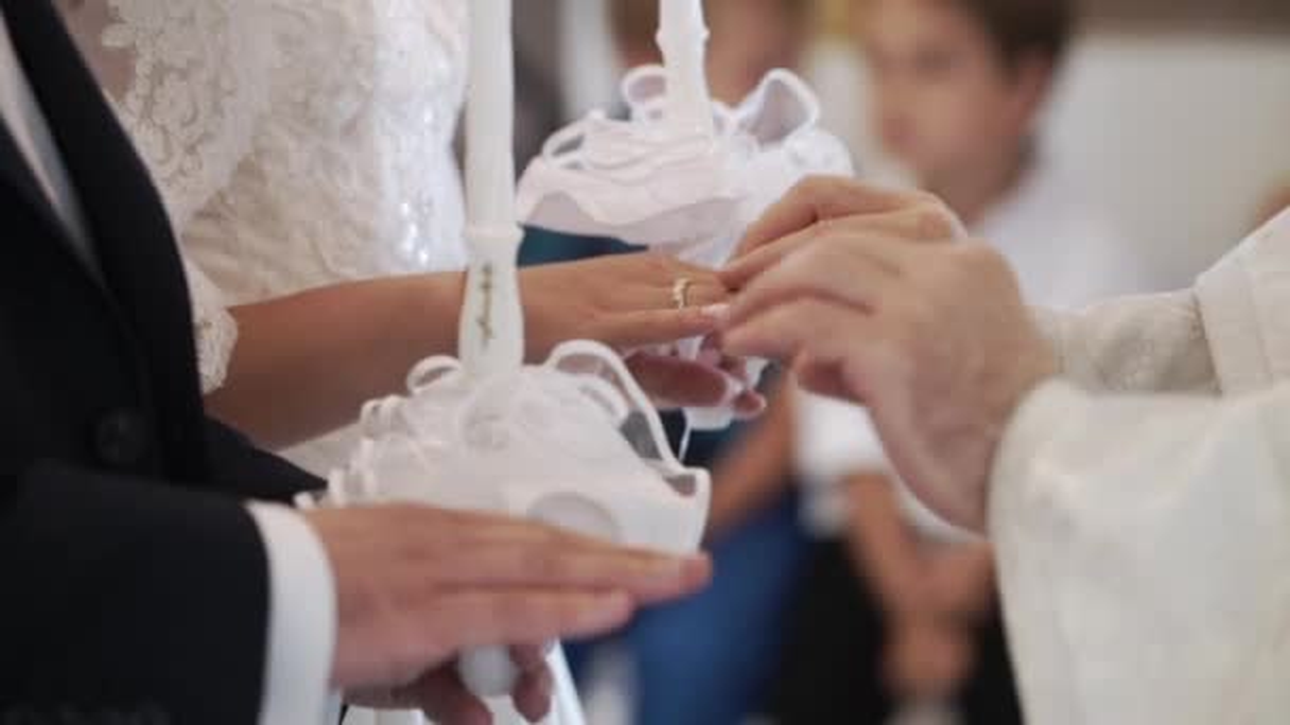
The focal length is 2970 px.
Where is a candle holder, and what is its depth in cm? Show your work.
Pixel: (680, 162)
Opposite edges: (527, 221), (815, 107)
Apparent size = sqrt((815 - 527)^2 + (221 - 107)^2) = 310 px
Actual size ≈ 15.0 cm
Distance = focal length * actual size / apparent size = 2970 * 15.0 / 310 = 143.7 cm
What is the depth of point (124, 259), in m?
1.24
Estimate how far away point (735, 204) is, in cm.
144.2
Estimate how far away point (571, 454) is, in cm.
121.7
